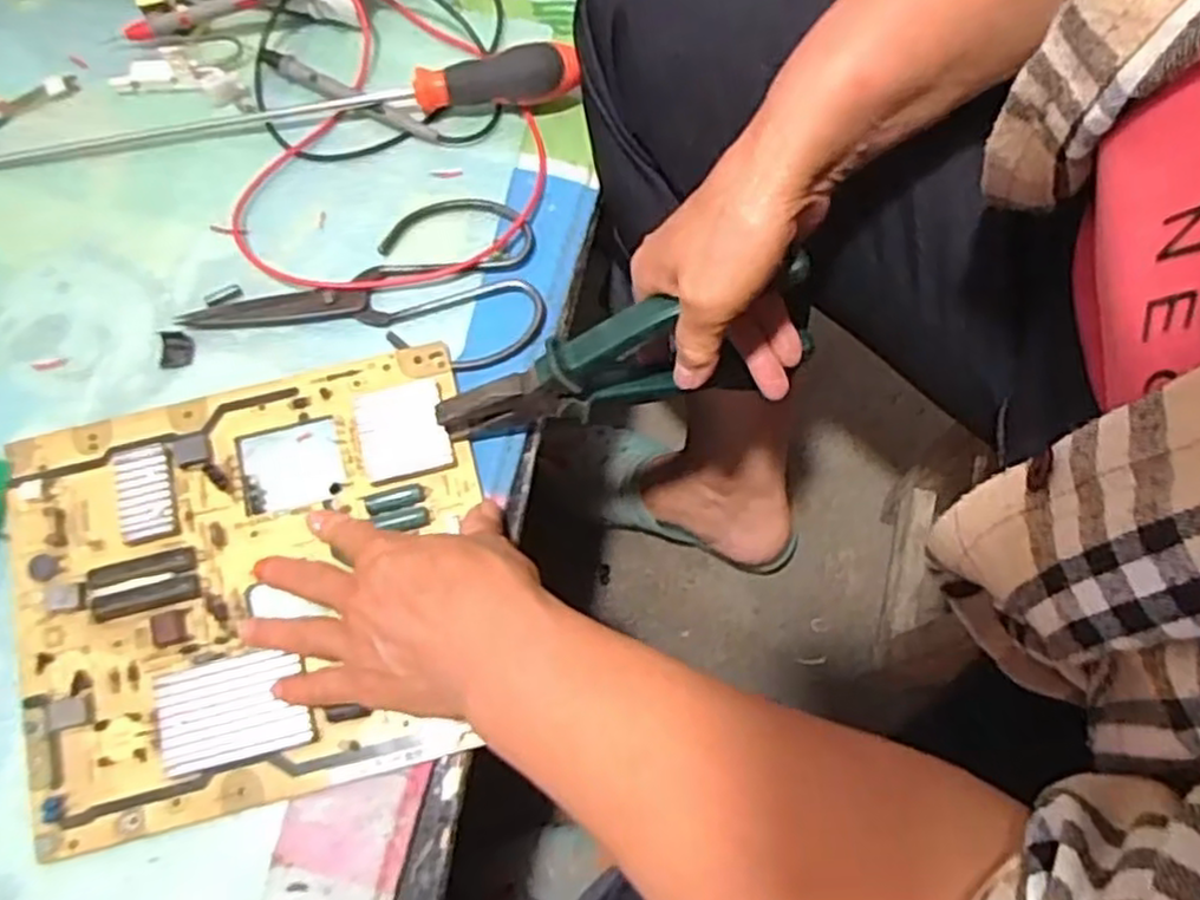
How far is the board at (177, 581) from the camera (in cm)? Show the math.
Edge pixels: (12, 607), (480, 499)
Physical size ≈ 24.8 cm
Size in the image = sqrt((480 - 12)^2 + (607 - 499)^2) = 480 px
Focal length ≈ 830 px
Depth = focal length * physical size / size in the image = 830 * 24.8 / 480 = 42.9 cm
